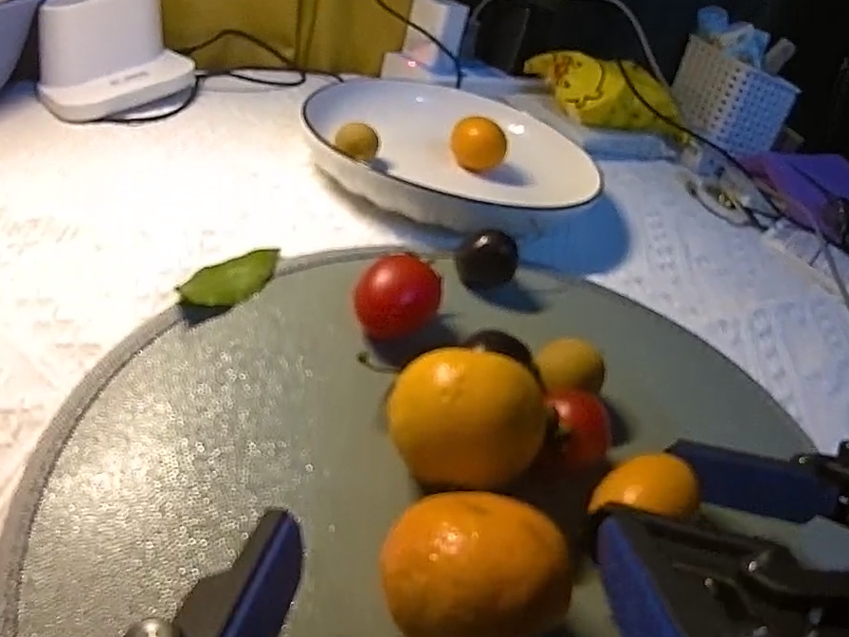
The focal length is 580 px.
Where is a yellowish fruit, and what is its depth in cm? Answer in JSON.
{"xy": [474, 568], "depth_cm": 11.1}
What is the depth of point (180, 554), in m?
0.133
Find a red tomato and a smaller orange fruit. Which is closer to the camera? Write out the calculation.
Red tomato: pixel (394, 289), depth ≈ 19.5 cm
Smaller orange fruit: pixel (652, 482), depth ≈ 15.4 cm
Compare the depths: 15.4 < 19.5
Closer to the camera: smaller orange fruit
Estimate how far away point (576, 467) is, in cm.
17.4
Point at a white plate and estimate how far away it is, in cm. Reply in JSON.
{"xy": [547, 178], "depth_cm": 35.0}
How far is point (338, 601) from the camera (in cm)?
13.7
